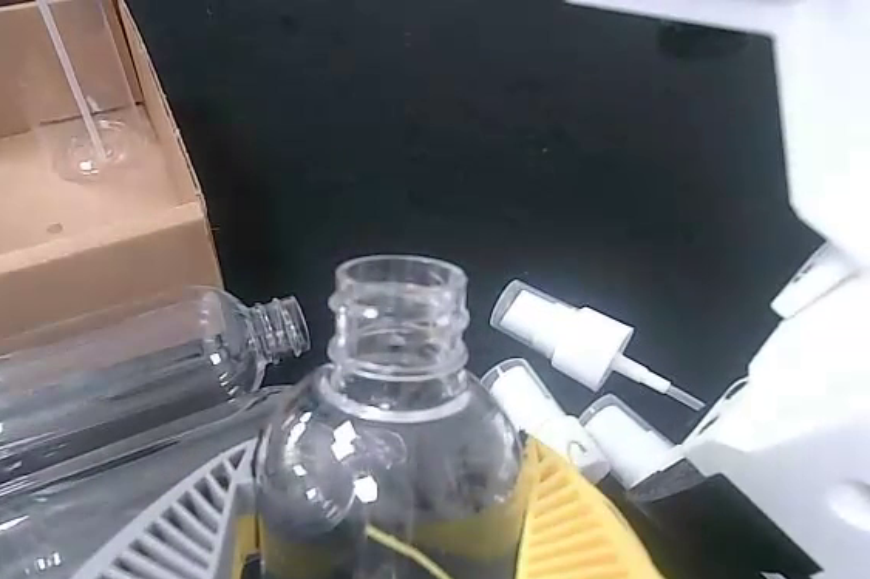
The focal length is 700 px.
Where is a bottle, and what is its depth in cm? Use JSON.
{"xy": [391, 443], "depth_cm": 10.5}
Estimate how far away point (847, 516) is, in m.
0.12
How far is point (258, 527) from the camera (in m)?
0.12
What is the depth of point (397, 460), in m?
0.10
